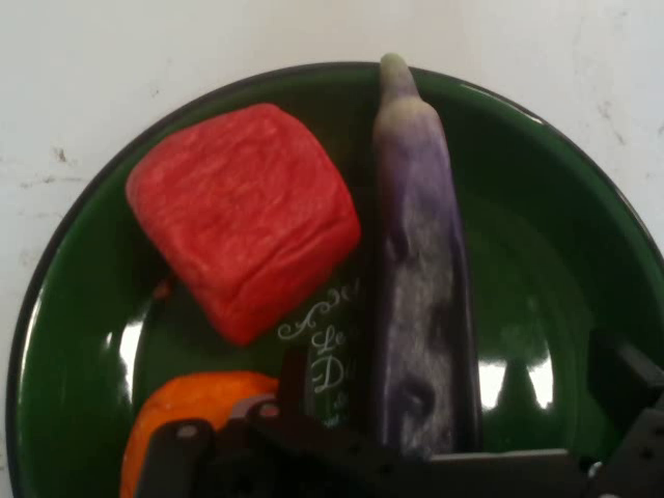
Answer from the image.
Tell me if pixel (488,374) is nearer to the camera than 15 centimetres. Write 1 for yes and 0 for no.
0
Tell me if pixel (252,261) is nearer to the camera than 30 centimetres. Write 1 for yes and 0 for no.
1
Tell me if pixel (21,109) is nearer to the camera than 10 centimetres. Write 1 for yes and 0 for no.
0
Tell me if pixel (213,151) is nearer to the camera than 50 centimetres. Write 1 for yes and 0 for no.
1
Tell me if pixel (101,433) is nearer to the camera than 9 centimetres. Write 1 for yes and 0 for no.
0
